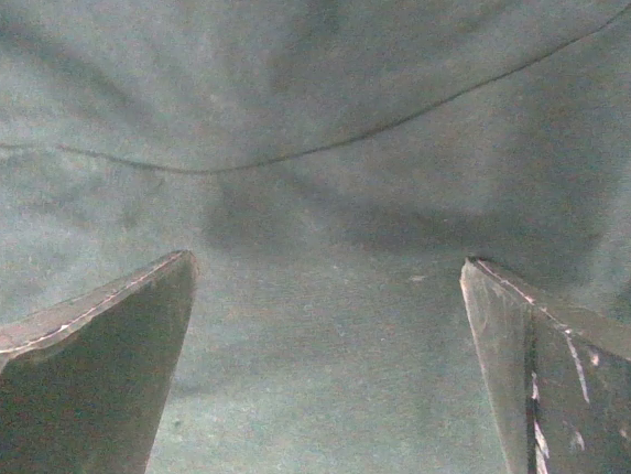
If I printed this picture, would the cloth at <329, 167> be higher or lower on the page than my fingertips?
higher

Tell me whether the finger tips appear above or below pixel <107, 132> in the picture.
below

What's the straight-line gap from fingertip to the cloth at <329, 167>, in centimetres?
3.2

